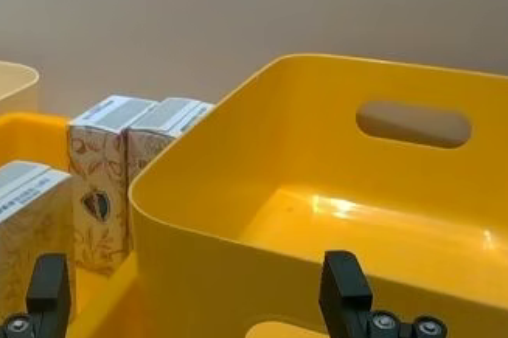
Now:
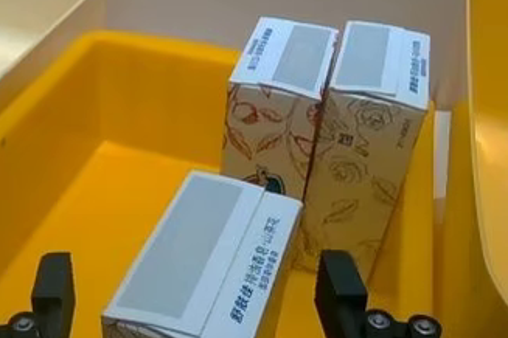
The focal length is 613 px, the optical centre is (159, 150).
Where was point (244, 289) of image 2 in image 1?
[11, 202]
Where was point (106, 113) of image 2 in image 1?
hidden
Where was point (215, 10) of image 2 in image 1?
hidden
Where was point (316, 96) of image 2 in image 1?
[117, 132]
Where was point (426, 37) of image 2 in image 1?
[211, 106]
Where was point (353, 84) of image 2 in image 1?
[144, 126]
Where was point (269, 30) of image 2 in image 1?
[111, 101]
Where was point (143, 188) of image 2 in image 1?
hidden
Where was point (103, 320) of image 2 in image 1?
out of view
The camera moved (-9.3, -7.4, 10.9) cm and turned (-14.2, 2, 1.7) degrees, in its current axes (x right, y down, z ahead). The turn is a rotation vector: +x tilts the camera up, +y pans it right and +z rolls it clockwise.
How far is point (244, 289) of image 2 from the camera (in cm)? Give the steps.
Match in image 1: (11, 202)
Lens distortion: small
With the camera's turn undone = (11, 202) rotated by (14.2, -2, -1.7) degrees = (-14, 54)
Disparity in x = -14 - 244 = -258 px
Pixels from centre = -14 - 159 = -173 px
Depth = (focal length × move right - pixels from centre × move ahead) / disparity = (613 × (-9.3) - (-173) × 10.9) / (-258) = (-5700.9 - (-1885.7)) / (-258) = -3815.2 / (-258) = 14.8 cm
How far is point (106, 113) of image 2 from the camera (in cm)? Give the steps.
Match in image 1: hidden, so can't triangulate
Depth ≈ 34.7 cm
